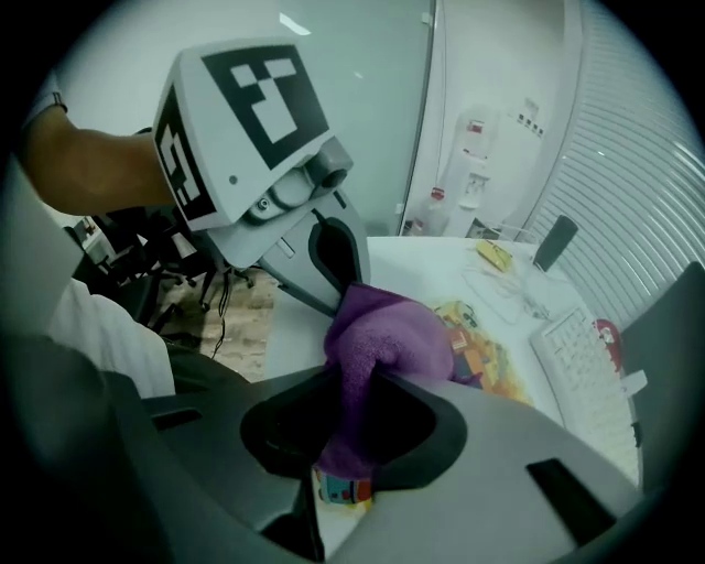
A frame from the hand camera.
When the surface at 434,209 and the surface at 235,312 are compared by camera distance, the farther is the surface at 434,209.
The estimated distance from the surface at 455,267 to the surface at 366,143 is 117.6 cm.
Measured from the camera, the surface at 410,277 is 21.1 cm away.
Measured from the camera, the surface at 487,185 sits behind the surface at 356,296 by 104.4 cm.
